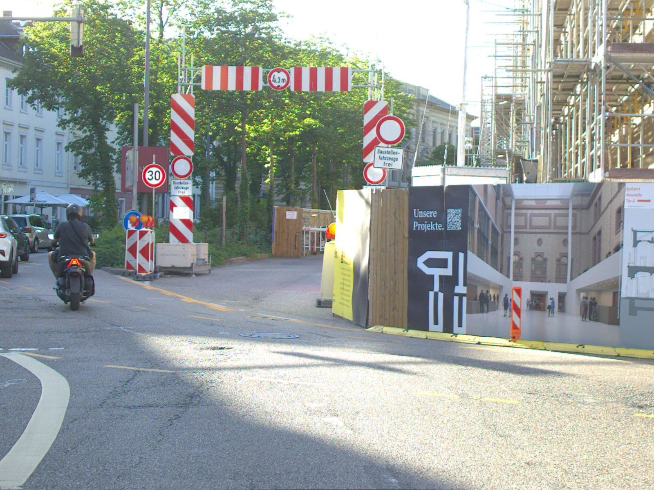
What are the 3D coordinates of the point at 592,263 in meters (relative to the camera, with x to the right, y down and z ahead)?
(3.22, 0.22, 16.94)

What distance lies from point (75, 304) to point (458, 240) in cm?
749

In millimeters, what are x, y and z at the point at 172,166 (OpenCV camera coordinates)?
(-3897, -1962, 35335)

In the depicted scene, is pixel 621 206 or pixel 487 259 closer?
pixel 621 206

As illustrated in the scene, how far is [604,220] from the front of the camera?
55.2ft

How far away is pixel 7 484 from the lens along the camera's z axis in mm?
8096

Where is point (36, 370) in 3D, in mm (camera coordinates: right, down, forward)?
(-2968, 1282, 14344)

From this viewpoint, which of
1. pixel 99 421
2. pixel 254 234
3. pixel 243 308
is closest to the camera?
pixel 99 421

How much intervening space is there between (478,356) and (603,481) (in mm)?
7265

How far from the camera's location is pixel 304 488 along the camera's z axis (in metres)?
8.07

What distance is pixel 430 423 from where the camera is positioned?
10737 mm

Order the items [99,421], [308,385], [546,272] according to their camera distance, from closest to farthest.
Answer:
[99,421] < [308,385] < [546,272]

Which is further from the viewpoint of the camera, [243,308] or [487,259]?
[243,308]

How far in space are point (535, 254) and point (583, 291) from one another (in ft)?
2.90

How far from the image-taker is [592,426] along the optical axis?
10.9 m

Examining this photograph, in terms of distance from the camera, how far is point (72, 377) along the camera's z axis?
13.7 m

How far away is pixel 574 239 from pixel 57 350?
251 inches

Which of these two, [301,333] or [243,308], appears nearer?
[301,333]

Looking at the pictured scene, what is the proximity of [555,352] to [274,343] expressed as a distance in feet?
11.1

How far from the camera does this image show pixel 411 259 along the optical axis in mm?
19499

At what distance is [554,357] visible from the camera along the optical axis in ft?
51.3

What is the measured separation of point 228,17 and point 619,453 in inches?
1739

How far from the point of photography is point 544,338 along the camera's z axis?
17306 millimetres
